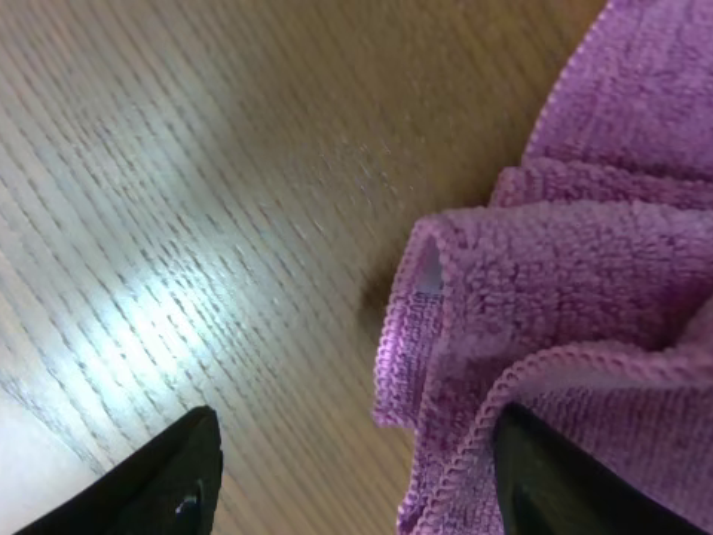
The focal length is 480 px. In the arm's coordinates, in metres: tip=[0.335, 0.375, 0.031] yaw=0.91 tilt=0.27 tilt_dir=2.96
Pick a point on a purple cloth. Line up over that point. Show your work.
Purple cloth: pixel (611, 299)
Where the gripper would land: (369, 363)
Offset right in the image: about 0.049 m
Offset up in the image: about 0.029 m
Image right, in the arm's axes = (cos(yaw), sin(yaw)) = (cos(0.91), sin(0.91)) = (0.614, 0.790)
Image up, in the arm's axes = (-sin(yaw), cos(yaw)) = (-0.790, 0.614)
Move = offset right * image right + offset up * image up = 0.049 * (0.614, 0.790) + 0.029 * (-0.790, 0.614) = (0.007, 0.057) m
Target = tip + move = (0.335, 0.375) + (0.007, 0.057) = (0.342, 0.432) m
Distance to move = sqrt(0.007^2 + 0.057^2) = 0.057 m
Lined up before the move (within 0.02 m)? 0.057 >= 0.02, so no
